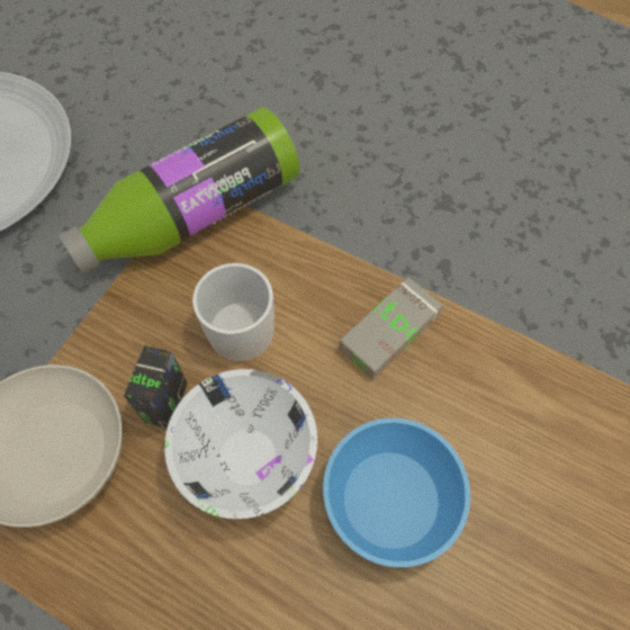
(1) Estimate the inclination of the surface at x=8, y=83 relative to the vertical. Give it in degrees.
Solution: 58
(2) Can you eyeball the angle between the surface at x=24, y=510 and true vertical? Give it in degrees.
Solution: 47
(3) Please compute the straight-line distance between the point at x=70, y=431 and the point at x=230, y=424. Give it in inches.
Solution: 3.9
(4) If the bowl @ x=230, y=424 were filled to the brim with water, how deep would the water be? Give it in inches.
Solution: 1.5
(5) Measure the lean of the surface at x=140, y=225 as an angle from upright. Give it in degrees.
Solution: 39
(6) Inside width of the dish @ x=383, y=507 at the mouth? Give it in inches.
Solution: 3.0
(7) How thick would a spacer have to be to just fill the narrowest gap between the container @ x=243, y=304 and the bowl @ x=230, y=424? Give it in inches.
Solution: 0.8
